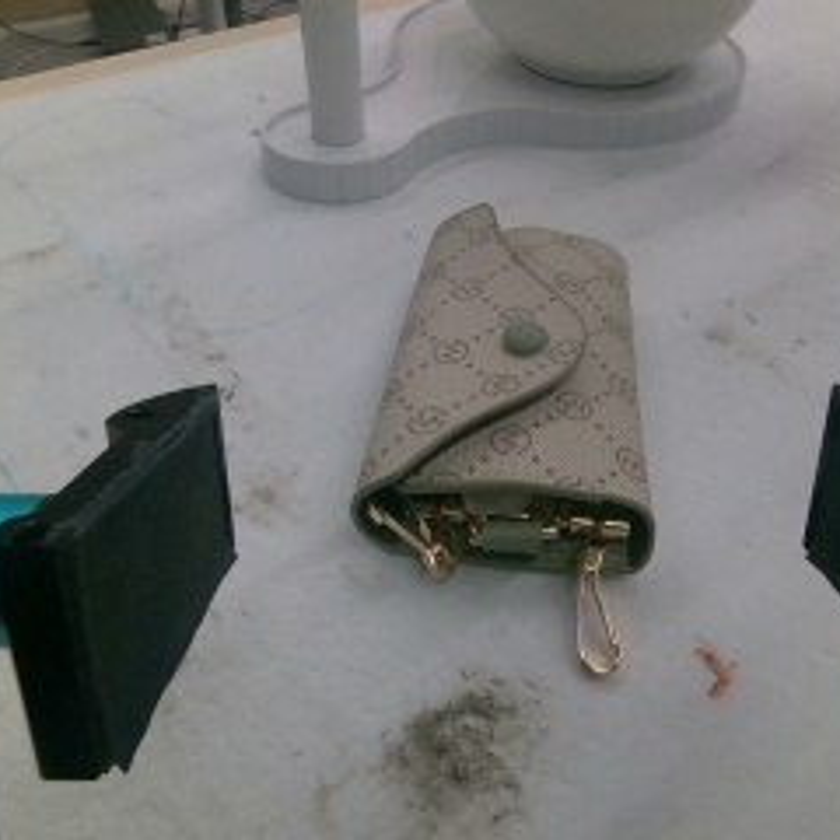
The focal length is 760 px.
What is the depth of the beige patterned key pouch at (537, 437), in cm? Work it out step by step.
Physical span ≈ 6.0 cm
Edge pixels: (387, 393), (645, 470)
Span in the image = √((645 − 387)² + (470 − 393)²) = 269 px
Distance from the camera = focal length × physical span ÷ span in the image = 760 × 6.0 ÷ 269 = 17.0 cm
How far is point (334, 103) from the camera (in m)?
0.28
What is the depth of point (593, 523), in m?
0.17
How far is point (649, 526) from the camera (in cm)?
16.5
